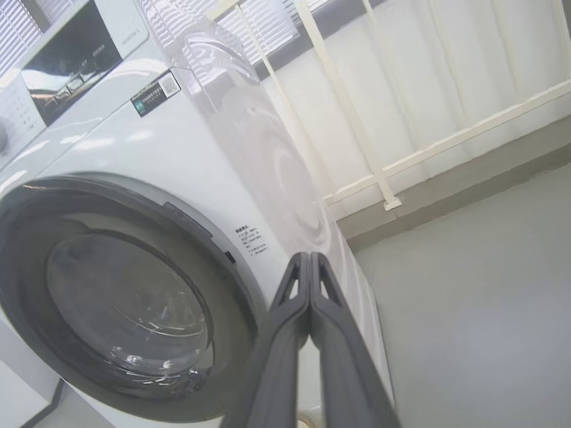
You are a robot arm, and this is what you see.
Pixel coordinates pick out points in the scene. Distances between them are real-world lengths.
The Euclidean distance from the spot at <111, 172> to the spot at <135, 333> measures thirty-five centimetres.
From where the picture was taken, the spot at <502, 149> is about one hundred twenty-two centimetres away.
From the spot at <463, 88> to the spot at <219, 240> it is one hundred twenty centimetres.
